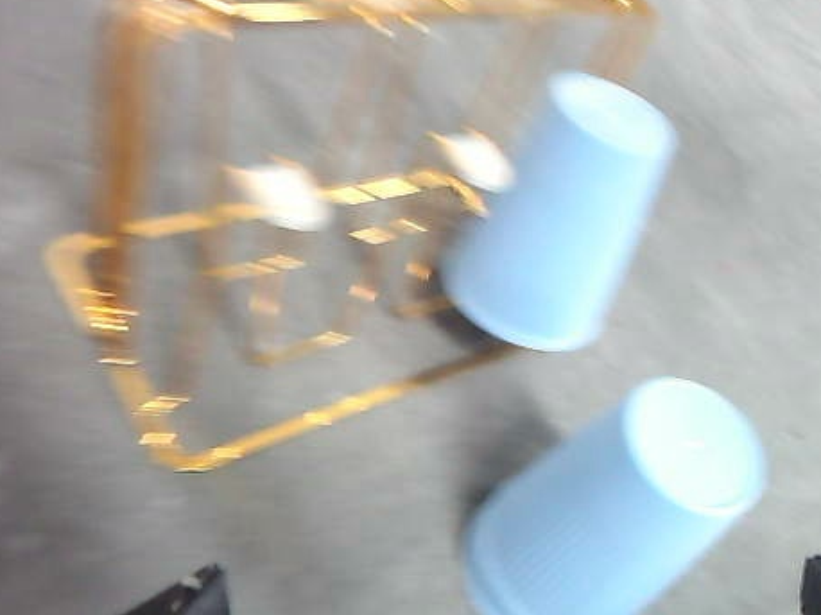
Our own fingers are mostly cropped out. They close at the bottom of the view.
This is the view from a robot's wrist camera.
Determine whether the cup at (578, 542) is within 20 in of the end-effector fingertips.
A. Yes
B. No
A
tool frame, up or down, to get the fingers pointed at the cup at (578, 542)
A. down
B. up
A
